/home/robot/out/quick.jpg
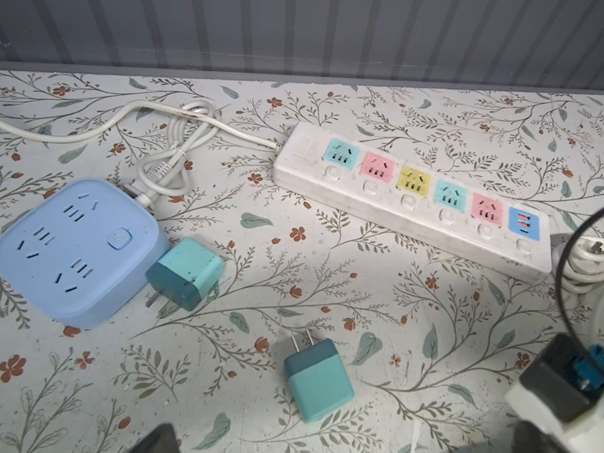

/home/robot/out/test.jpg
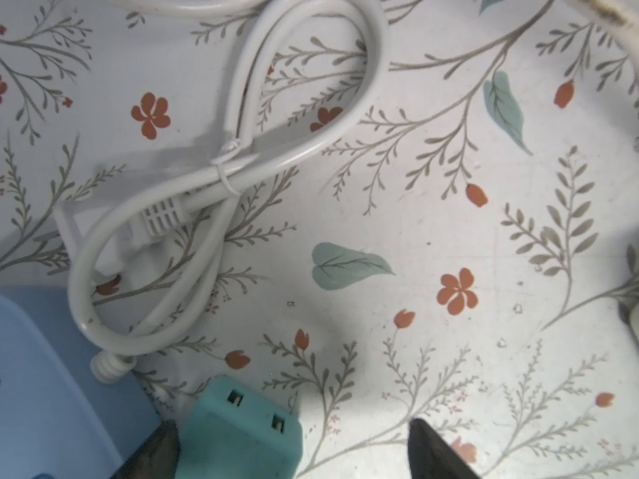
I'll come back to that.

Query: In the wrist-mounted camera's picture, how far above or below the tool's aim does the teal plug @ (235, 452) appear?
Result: Down 6 millimetres.
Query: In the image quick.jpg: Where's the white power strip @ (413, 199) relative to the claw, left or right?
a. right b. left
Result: a.
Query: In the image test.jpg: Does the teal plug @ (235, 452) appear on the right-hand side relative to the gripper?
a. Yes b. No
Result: b.
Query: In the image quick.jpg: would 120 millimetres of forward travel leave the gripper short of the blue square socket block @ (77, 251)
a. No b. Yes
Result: b.
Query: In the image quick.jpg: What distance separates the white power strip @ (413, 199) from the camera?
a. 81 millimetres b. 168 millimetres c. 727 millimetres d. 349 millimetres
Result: d.
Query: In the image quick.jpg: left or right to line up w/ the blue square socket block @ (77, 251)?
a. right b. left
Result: b.
